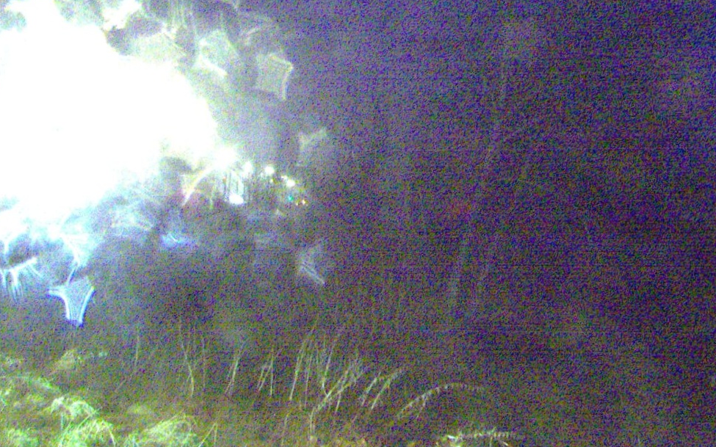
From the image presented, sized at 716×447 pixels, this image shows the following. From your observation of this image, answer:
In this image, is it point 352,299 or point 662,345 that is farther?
point 662,345

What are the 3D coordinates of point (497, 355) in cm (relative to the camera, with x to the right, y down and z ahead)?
(482, 446, 2616)

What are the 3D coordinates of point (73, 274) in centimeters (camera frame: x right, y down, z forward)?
(-927, 159, 2279)

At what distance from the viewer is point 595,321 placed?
29269 millimetres

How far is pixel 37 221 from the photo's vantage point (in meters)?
29.2

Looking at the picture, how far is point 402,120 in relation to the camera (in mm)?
40605

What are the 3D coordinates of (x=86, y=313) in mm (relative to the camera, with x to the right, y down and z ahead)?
(-8371, 2654, 21631)

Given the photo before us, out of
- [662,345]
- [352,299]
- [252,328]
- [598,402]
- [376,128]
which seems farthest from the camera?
[376,128]

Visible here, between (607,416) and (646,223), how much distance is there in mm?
12992

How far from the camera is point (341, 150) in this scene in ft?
249

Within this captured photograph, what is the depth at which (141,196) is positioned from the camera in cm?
2936

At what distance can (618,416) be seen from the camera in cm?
2184

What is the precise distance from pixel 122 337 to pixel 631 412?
50.7ft

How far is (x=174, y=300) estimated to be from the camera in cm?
3067

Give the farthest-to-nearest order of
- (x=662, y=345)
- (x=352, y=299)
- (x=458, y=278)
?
(x=662, y=345) → (x=458, y=278) → (x=352, y=299)

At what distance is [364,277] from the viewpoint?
2437 cm

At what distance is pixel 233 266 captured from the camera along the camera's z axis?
3213 centimetres

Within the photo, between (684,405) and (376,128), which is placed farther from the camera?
(376,128)

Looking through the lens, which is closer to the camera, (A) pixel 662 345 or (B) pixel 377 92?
(A) pixel 662 345

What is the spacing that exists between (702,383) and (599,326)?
13.1 feet

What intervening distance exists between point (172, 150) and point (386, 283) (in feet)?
66.3

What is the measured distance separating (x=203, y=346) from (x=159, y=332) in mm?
1582

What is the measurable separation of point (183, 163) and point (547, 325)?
812 inches
